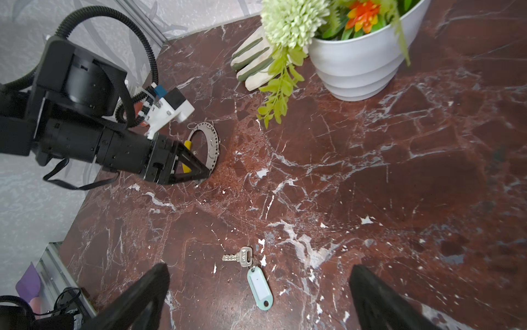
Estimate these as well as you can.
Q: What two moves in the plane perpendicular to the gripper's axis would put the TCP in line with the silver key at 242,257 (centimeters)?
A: 1.8 cm to the left, 14.7 cm down
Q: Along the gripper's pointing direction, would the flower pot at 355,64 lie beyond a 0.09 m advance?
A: Yes
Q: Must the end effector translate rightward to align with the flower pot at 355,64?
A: Yes
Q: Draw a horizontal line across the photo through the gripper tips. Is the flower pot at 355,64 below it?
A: No
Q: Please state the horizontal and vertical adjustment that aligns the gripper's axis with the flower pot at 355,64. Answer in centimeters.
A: 11.0 cm to the right, 8.9 cm up
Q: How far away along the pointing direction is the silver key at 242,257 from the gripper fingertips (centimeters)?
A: 12.6 cm
